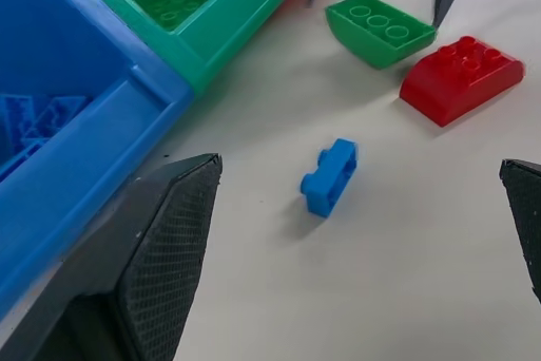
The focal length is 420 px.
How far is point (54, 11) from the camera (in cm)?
16.7
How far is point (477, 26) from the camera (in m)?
0.274
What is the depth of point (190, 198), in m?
0.081
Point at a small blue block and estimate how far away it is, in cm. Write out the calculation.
Position in the image: (323, 186)
Edge pixels: (309, 210), (347, 141)
Size in pixels = √((347 − 309)² + (210 − 141)²) = 79 px
Actual size ≈ 3.4 cm
Depth = focal length × actual size ÷ size in pixels = 420 × 3.4 ÷ 79 = 18.1 cm
